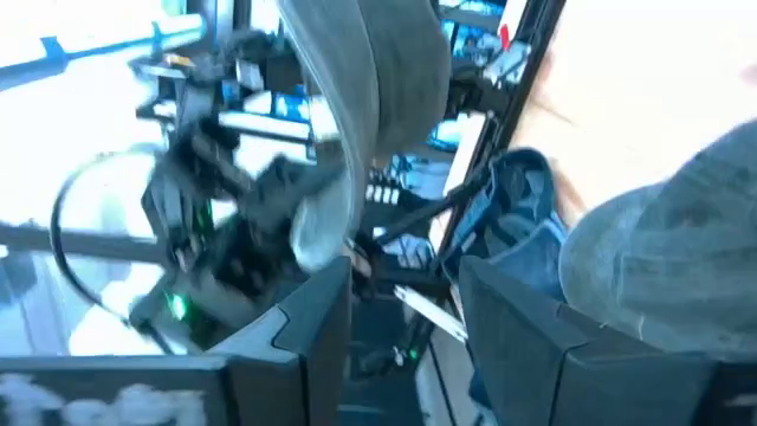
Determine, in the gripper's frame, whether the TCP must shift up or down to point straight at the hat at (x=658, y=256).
down
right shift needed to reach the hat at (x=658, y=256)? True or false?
True
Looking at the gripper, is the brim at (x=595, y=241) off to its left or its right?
right
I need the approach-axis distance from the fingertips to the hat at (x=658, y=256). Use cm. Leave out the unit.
12.9
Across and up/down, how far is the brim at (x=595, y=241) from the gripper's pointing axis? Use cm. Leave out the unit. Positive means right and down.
18.5, 8.9
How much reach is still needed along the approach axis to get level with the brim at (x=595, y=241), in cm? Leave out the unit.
21.5
